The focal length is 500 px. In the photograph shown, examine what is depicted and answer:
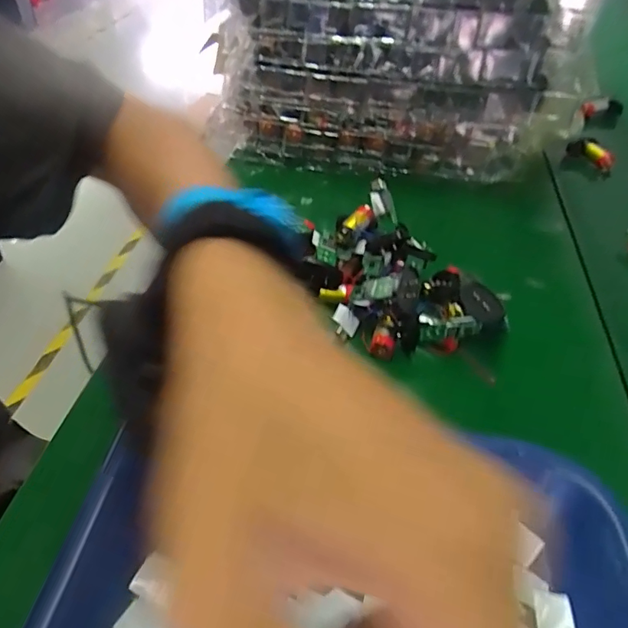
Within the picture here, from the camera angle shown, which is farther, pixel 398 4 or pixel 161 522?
pixel 398 4

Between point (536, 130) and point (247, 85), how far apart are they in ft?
0.915

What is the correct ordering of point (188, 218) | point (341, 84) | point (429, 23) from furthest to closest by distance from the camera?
point (341, 84)
point (429, 23)
point (188, 218)

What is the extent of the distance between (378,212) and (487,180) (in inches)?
7.26

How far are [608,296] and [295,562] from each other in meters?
0.677

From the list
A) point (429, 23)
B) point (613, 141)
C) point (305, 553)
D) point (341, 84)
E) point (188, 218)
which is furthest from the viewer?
point (613, 141)

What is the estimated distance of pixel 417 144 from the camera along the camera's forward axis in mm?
482

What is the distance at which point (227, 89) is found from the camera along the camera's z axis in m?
0.470

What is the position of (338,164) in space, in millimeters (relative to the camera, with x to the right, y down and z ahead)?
(25, -158, 513)

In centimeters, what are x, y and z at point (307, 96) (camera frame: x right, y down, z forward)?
(-0.7, -20.8, 45.7)

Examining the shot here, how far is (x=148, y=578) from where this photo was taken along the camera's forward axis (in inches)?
9.53

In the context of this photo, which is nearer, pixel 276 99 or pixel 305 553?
pixel 305 553

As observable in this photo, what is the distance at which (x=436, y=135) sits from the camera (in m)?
0.482

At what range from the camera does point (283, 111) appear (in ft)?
1.553

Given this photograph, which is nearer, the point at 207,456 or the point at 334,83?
the point at 207,456

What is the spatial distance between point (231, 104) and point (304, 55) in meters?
0.093

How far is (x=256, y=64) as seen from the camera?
438mm

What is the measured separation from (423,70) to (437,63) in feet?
0.055

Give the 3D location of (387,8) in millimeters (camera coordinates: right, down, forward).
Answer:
(62, -256, 400)

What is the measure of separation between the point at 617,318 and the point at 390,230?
0.464 m

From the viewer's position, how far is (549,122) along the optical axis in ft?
1.540

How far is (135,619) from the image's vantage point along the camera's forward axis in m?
0.232

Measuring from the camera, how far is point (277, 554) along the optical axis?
10.5 cm
